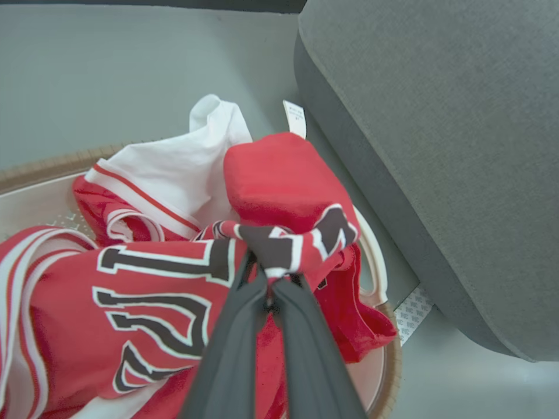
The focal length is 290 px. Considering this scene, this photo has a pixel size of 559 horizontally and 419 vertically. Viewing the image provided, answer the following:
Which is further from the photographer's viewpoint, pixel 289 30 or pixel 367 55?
pixel 289 30

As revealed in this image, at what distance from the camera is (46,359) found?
146mm

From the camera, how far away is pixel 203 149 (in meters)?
0.18

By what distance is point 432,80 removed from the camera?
295 mm

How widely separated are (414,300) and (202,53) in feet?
1.70

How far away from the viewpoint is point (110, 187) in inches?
6.56

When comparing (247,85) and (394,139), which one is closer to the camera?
(394,139)

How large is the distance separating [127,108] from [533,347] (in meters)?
0.56

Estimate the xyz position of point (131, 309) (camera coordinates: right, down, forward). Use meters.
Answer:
(-0.071, 0.048, 0.129)

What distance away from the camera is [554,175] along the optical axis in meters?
0.25

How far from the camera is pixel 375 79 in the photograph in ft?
1.11

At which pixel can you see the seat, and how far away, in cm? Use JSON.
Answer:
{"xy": [472, 175], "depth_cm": 29.6}

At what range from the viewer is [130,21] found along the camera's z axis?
423 mm

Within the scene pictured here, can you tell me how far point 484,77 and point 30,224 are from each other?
0.38m

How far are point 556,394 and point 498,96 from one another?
60.7cm

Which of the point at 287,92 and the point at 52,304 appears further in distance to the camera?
the point at 287,92

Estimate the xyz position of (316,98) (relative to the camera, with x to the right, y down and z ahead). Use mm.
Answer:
(54, -163, 425)

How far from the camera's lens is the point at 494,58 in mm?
257
